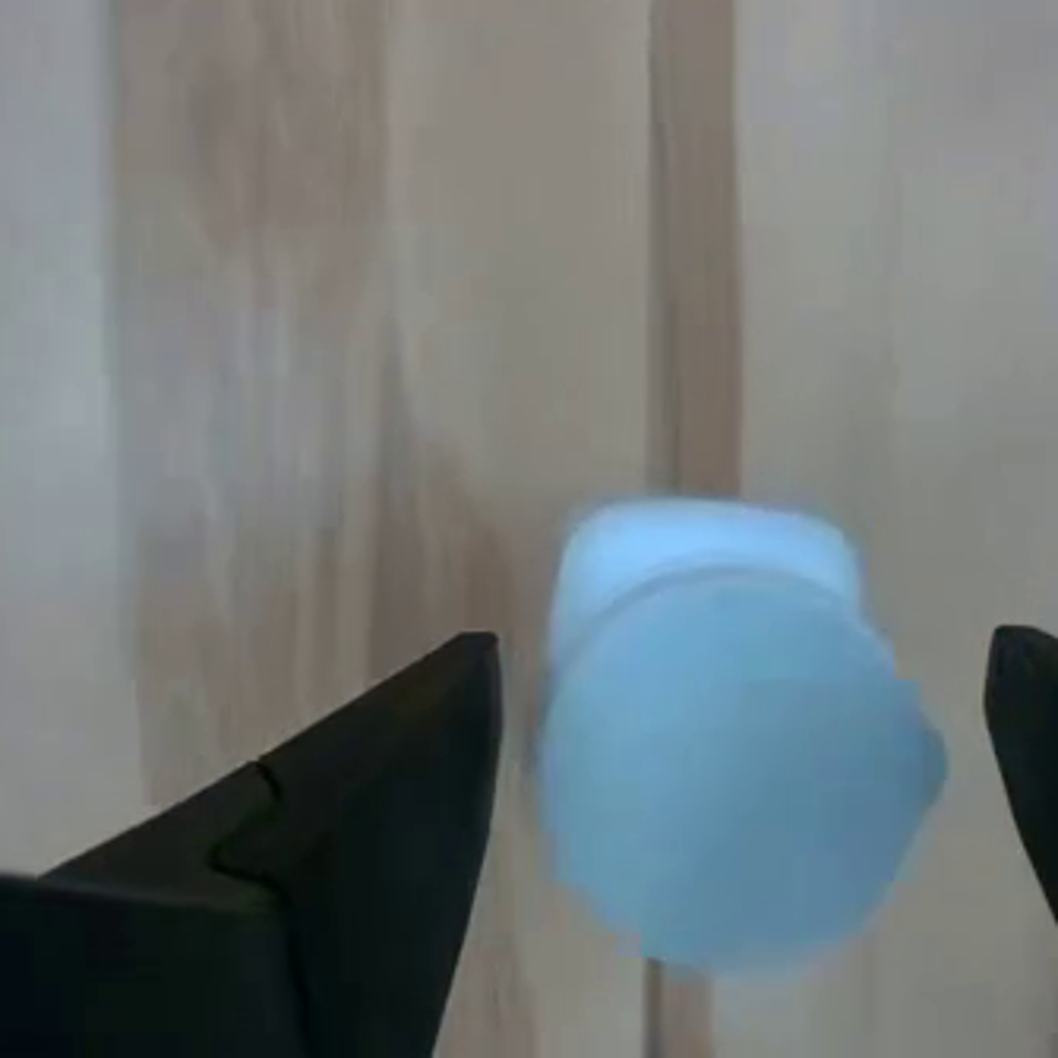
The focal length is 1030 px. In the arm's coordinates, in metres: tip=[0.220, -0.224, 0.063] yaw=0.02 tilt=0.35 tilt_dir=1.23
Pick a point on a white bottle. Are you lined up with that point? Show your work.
White bottle: pixel (743, 746)
Where the gripper would land: (746, 678)
Error right in the image ~ -0.004 m
Error up in the image ~ -0.003 m
Image right, in the arm's axes = (cos(yaw), sin(yaw)) = (cos(0.02), sin(0.02)) = (1.000, 0.020)
Image up, in the arm's axes = (-sin(yaw), cos(yaw)) = (-0.020, 1.000)
Move = error right * image right + error up * image up = -0.004 * (1.000, 0.020) + (-0.003) * (-0.020, 1.000) = (-0.004, -0.003) m
Goal = tip + move = (0.220, -0.224) + (-0.004, -0.003) = (0.216, -0.227) m
Distance to move = sqrt((-0.004)**2 + (-0.003)**2) = 0.005 m
Lined up (within 0.02 m)? 0.005 < 0.02, so yes
